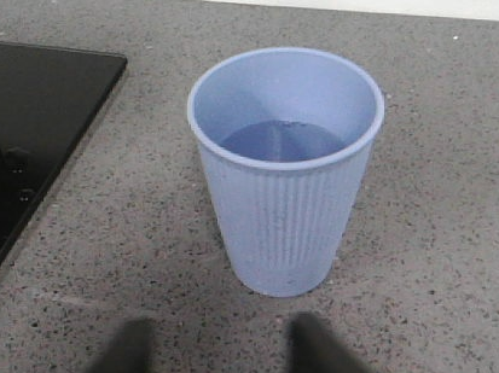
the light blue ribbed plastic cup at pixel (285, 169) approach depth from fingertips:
11 cm
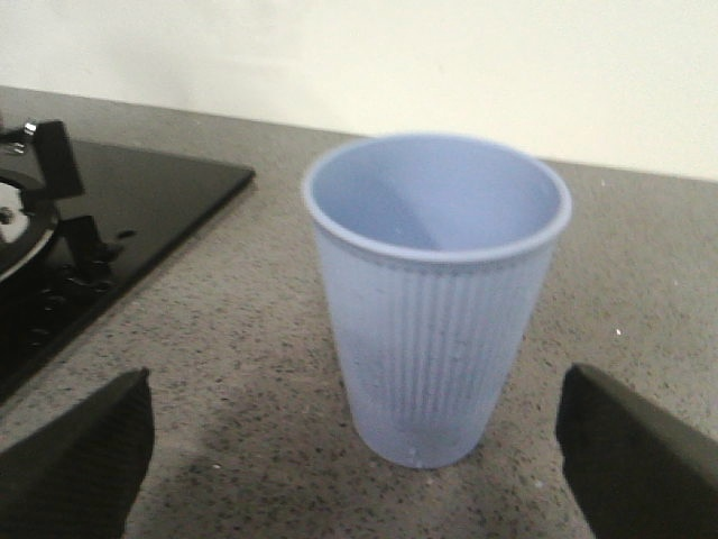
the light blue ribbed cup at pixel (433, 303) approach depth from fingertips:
4 cm
